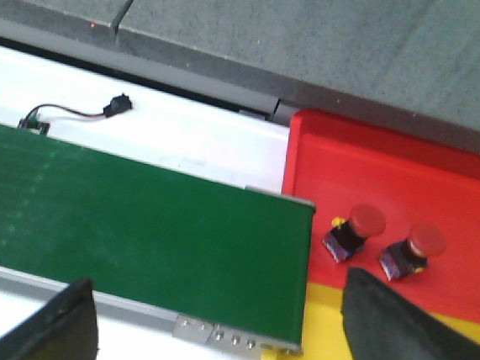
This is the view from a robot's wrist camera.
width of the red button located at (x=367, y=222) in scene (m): 0.038
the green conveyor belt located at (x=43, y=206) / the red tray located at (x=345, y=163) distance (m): 0.388
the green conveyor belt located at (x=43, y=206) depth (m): 0.392
